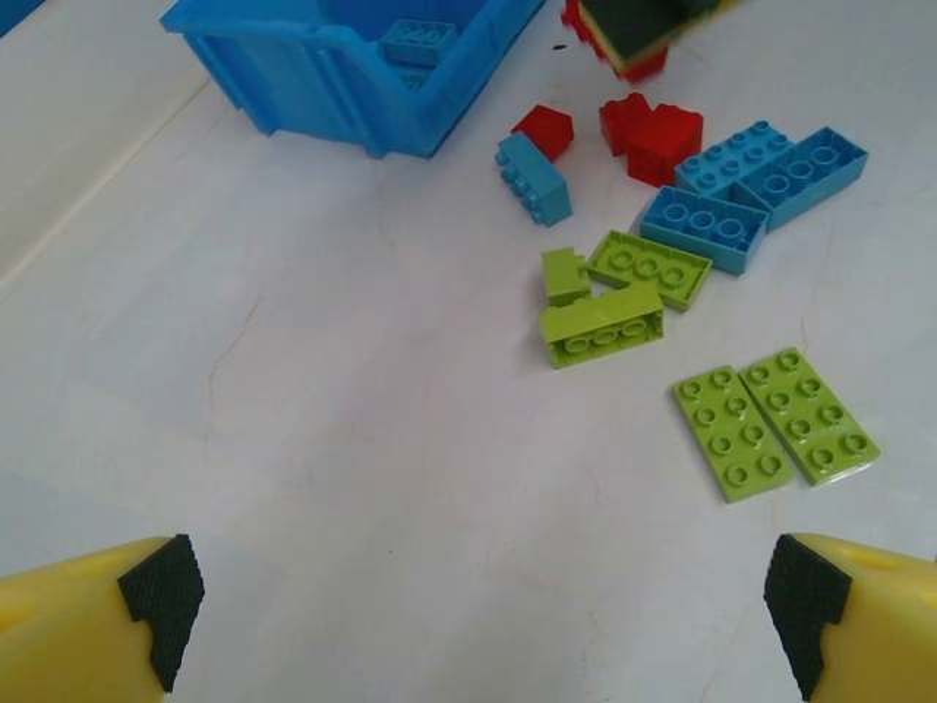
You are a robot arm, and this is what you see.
If pixels are streamed from the bottom row upward, does the small blue brick at (533, 177) arrive before the lime green bar at (600, 325)? no
If this photo were rotated 90 degrees counterclockwise, would the blue bin tray at (315, 66) end up nearer the bottom or top? bottom
In a left-to-right scan of the image, is the blue bin tray at (315, 66) met after or before the midpoint? before
